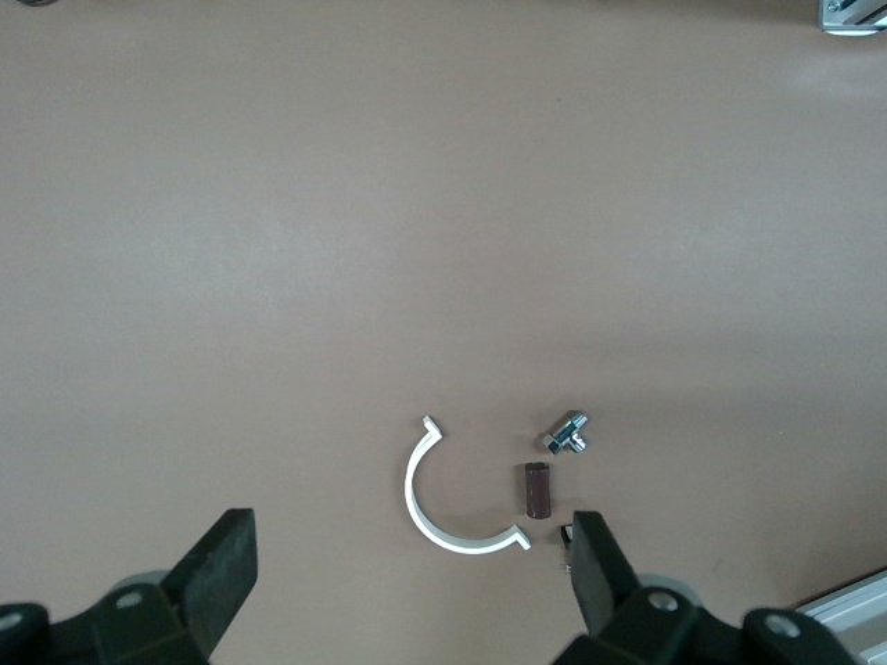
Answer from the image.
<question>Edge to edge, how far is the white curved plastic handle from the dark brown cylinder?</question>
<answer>About 2 cm.</answer>
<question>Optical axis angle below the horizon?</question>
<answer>About 86 deg.</answer>
